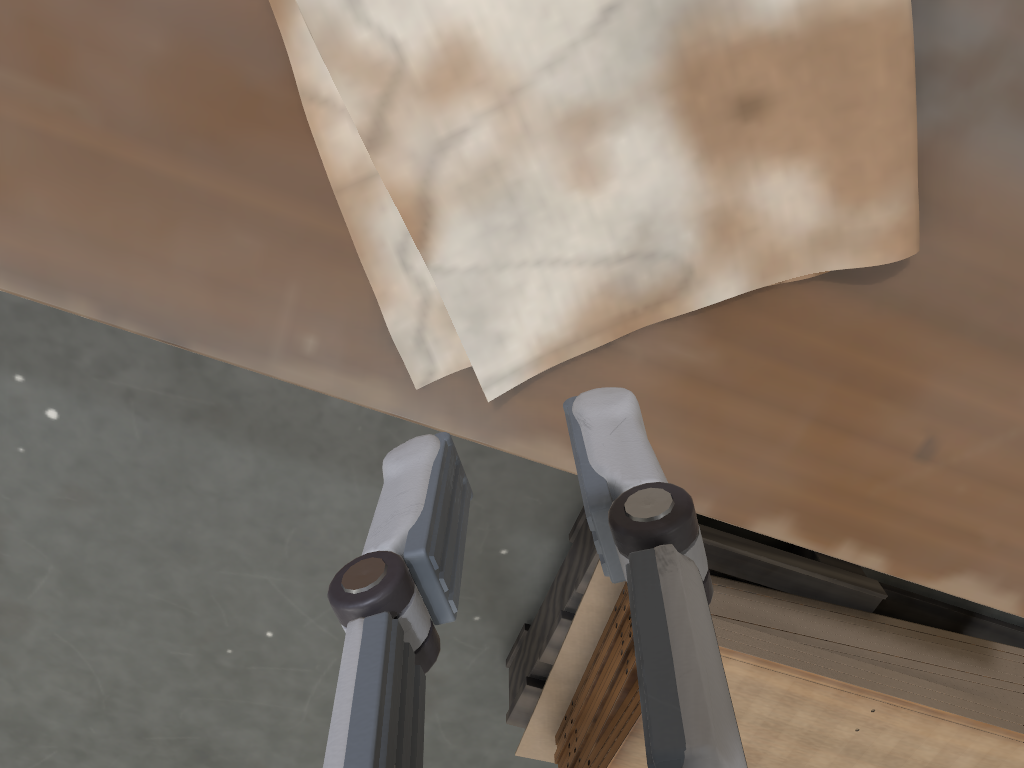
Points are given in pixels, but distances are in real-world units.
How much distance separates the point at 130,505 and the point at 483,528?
537 mm

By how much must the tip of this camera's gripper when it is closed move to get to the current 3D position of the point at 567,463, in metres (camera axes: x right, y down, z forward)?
(0.013, 0.000, 0.053)

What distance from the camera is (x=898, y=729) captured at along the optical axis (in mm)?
899

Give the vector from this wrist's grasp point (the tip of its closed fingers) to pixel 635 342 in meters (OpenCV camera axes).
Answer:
(0.027, -0.029, 0.039)

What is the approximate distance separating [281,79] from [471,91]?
0.121 feet

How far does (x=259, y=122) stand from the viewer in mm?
146

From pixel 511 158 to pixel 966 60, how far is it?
9.0 cm

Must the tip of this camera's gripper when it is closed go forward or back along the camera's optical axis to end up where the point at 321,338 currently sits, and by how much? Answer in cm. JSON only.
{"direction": "forward", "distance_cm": 3.8}

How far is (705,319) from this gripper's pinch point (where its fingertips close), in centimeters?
6.5

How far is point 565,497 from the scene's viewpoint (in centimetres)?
112.0

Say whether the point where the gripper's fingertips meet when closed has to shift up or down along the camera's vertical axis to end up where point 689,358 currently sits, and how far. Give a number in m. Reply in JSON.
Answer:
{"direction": "up", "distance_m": 0.025}

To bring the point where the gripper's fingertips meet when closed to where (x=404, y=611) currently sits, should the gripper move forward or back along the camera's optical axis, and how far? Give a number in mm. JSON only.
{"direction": "back", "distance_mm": 23}

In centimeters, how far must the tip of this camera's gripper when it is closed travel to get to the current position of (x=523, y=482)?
98.8

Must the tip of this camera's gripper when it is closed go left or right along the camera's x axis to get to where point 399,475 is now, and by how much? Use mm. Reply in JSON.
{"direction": "left", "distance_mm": 21}

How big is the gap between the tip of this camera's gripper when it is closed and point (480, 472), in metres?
0.979

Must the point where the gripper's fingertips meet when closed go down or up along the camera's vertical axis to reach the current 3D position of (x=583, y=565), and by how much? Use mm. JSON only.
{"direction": "down", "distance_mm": 240}

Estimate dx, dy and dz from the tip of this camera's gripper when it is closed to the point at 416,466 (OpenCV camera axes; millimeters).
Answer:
(-18, -5, 2)

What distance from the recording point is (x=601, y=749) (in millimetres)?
956

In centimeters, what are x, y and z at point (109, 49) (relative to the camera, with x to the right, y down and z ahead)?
(-7.6, -6.4, 14.0)

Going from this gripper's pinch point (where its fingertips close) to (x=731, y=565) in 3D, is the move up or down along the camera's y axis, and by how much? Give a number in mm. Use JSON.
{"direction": "down", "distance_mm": 231}
